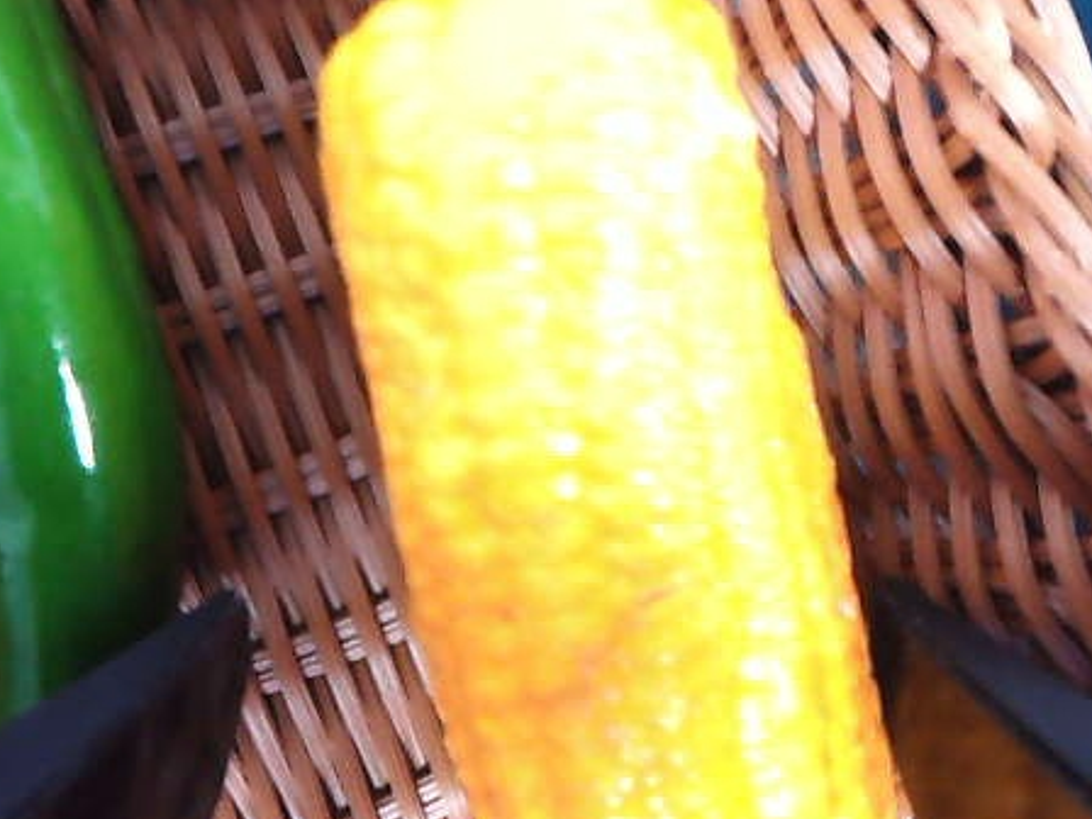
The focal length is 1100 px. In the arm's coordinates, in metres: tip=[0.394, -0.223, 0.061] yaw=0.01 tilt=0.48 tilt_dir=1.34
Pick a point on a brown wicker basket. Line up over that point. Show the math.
Brown wicker basket: at (937, 252)
Where the gripper would land: (573, 615)
Gap right in the image ≈ 0.034 m
Gap up in the image ≈ 0.037 m
Image right, in the arm's axes = (cos(yaw), sin(yaw)) = (cos(0.01), sin(0.01)) = (1.000, 0.010)
Image up, in the arm's axes = (-sin(yaw), cos(yaw)) = (-0.010, 1.000)
Move = gap right · image right + gap up · image up = 0.034 · (1.000, 0.010) + 0.037 · (-0.010, 1.000) = (0.034, 0.037) m
Target = tip + move = (0.394, -0.223) + (0.034, 0.037) = (0.428, -0.186) m
Distance to move = √(0.034² + 0.037²) = 0.050 m
Lined up before the move (within 0.02 m)? 0.050 ≥ 0.02, so no
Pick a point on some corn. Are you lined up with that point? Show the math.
Corn: at (595, 471)
Where the gripper would land: (573, 615)
Gap right in the image ≈ -0.002 m
Gap up in the image ≈ 0.016 m
Image right, in the arm's axes = (cos(yaw), sin(yaw)) = (cos(0.01), sin(0.01)) = (1.000, 0.010)
Image up, in the arm's axes = (-sin(yaw), cos(yaw)) = (-0.010, 1.000)
Move = gap right · image right + gap up · image up = -0.002 · (1.000, 0.010) + 0.016 · (-0.010, 1.000) = (-0.002, 0.016) m
Target = tip + move = (0.394, -0.223) + (-0.002, 0.016) = (0.392, -0.207) m
Distance to move = √((-0.002)² + 0.016²) = 0.016 m
Lined up (within 0.02 m)? 0.016 < 0.02, so yes
